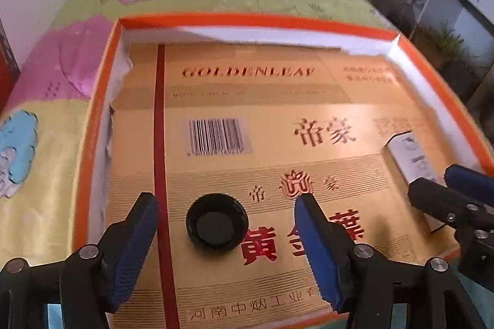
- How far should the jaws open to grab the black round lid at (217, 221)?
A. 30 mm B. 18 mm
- A
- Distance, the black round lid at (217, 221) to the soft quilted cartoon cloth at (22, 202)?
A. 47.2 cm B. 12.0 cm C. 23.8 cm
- B
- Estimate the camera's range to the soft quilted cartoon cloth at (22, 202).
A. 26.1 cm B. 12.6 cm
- B
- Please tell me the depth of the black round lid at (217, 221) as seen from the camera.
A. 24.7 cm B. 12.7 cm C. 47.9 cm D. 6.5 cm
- B
